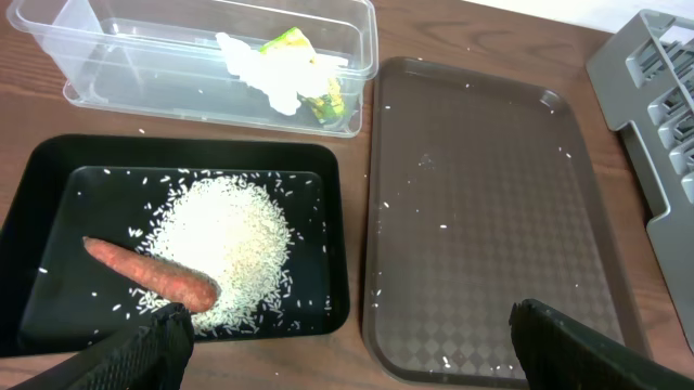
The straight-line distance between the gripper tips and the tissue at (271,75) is 299 mm.
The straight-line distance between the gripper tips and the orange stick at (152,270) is 258 mm.
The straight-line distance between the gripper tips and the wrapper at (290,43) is 392 mm.
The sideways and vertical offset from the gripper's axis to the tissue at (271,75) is 76 mm left and 26 mm up.
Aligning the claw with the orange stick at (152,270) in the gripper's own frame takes 165 mm left and 113 mm down.
